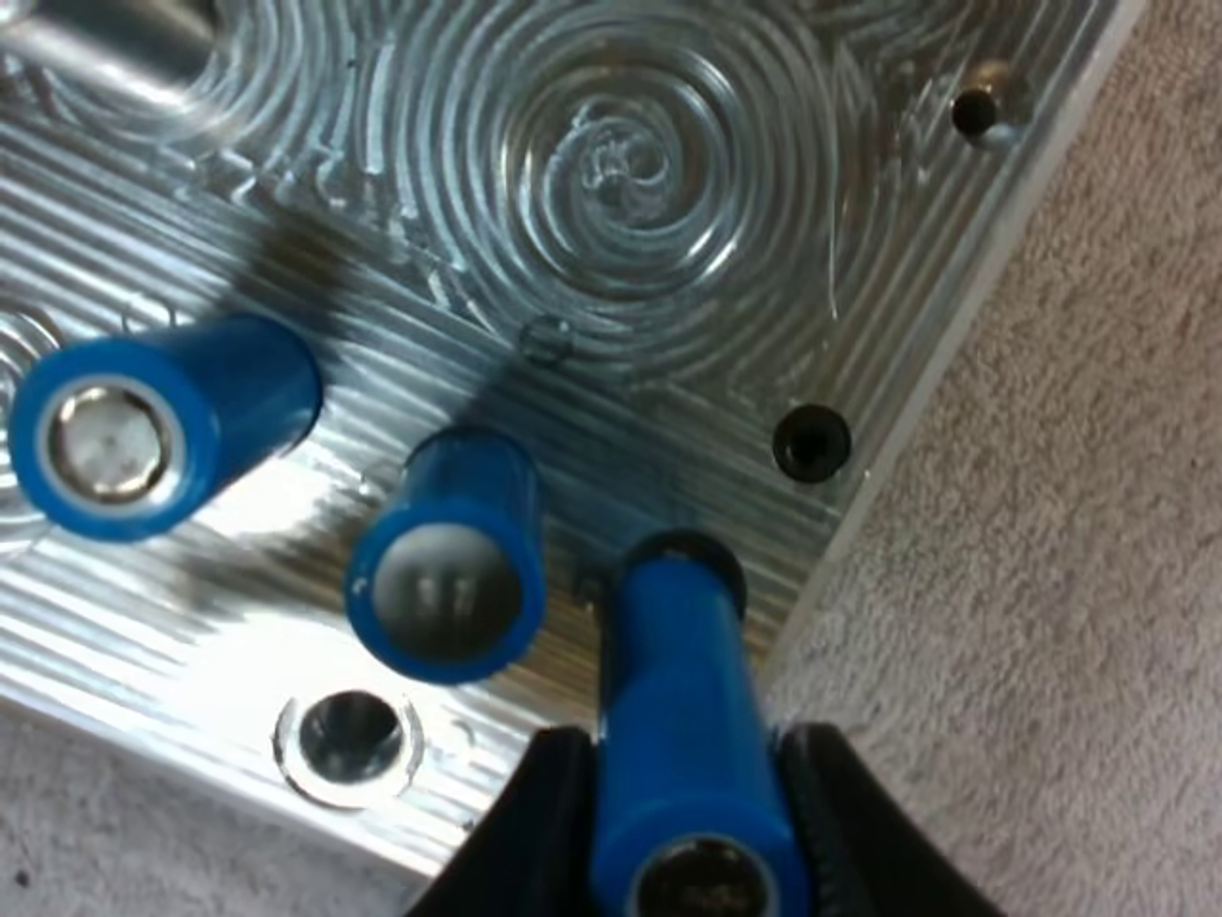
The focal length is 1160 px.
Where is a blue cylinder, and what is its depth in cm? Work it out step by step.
Position in the image: (128, 428)
Endpoints: (152, 333), (183, 520)
Apparent size = √((183 - 152)² + (520 - 333)²) = 190 px
Physical size ≈ 1.7 cm
Depth = focal length · physical size / apparent size = 1160 · 1.7 / 190 = 10.4 cm
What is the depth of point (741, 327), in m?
0.153
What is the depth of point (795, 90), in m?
0.148
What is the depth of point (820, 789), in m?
0.090
